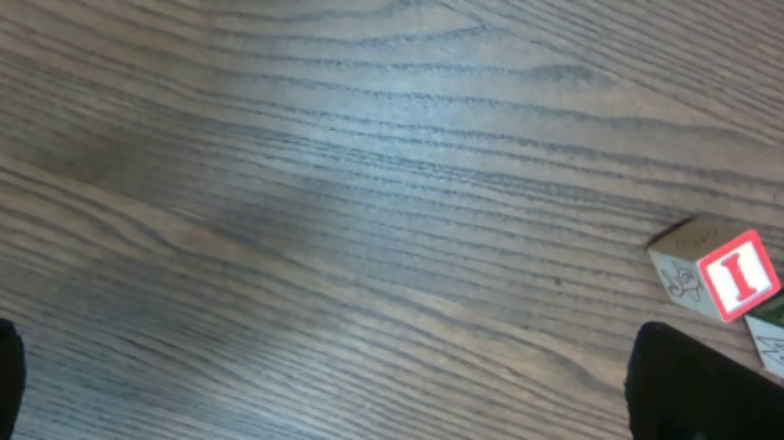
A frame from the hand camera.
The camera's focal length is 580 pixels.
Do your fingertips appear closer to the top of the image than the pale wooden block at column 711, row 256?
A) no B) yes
A

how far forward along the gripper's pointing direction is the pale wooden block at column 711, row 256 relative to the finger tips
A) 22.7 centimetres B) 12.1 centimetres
B

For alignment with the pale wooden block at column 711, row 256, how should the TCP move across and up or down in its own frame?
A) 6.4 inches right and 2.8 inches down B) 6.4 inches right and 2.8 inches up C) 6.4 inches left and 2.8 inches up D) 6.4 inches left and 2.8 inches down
A

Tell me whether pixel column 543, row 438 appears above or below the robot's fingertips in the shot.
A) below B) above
A

